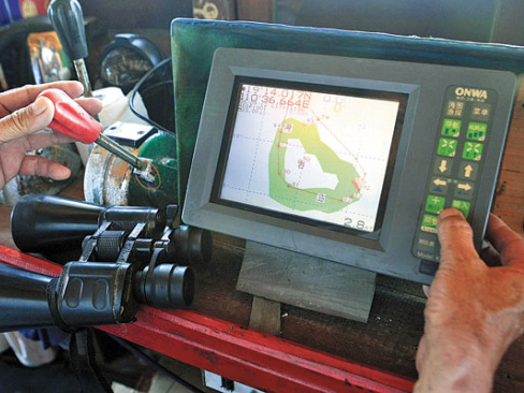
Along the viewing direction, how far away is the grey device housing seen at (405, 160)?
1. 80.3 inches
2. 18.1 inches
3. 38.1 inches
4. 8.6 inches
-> 2
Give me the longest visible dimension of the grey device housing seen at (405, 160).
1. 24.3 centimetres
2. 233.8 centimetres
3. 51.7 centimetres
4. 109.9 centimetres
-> 1
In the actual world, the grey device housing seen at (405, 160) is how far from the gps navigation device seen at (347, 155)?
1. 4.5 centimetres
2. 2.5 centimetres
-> 1
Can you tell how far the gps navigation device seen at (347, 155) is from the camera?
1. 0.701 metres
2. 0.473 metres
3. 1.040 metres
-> 2
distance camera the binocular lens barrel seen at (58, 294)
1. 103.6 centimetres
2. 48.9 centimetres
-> 2
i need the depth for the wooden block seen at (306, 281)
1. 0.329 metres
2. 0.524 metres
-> 2
